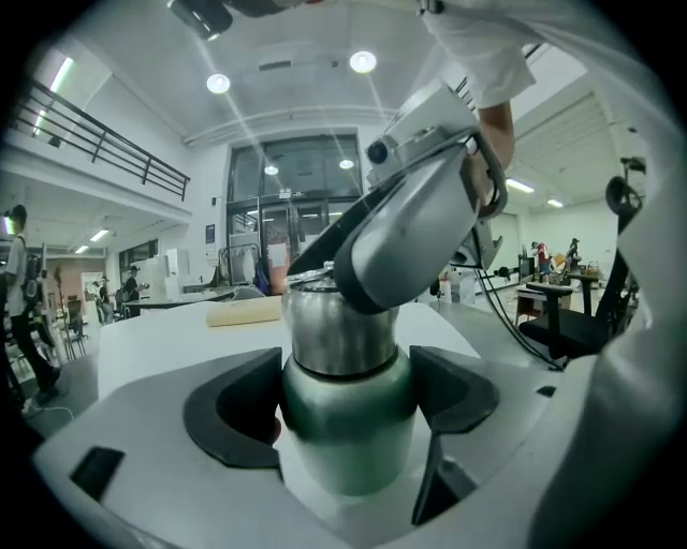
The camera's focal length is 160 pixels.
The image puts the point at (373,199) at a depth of 12 cm.
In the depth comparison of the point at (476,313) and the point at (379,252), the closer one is the point at (379,252).
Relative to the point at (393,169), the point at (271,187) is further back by 332 cm.
